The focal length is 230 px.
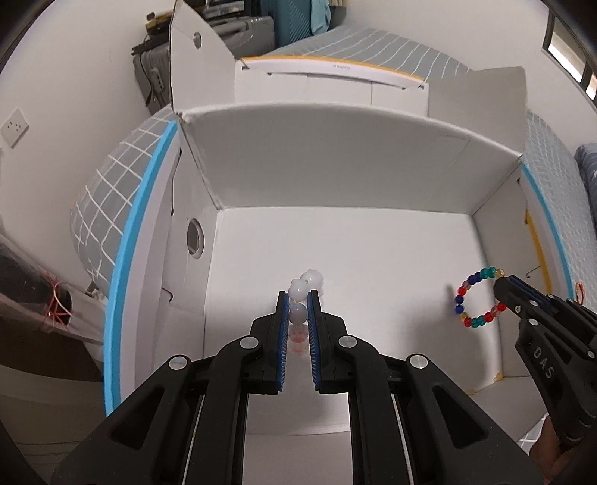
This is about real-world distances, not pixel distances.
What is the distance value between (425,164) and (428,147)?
20mm

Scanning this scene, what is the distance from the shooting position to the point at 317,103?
0.134m

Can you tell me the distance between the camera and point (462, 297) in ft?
0.612

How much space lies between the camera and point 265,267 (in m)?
0.209

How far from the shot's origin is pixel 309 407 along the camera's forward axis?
0.157 metres

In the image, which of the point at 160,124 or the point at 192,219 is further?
the point at 160,124

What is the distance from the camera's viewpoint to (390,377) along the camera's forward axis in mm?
61

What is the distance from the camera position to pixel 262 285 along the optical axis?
20.2cm

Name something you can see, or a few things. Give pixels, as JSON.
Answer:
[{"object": "socket", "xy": [14, 126]}]

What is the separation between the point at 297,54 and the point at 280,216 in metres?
0.621

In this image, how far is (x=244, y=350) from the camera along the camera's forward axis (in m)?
0.069

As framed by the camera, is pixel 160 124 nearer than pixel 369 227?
No

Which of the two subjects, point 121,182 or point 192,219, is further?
point 121,182

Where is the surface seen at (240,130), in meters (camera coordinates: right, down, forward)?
(-0.041, -0.083, 0.148)

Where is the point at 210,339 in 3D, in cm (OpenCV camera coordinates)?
(-7.6, 8.2, 17.9)

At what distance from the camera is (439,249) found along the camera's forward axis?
0.731ft

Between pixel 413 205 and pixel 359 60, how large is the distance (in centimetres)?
62.0

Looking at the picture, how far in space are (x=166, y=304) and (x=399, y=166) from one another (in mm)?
212
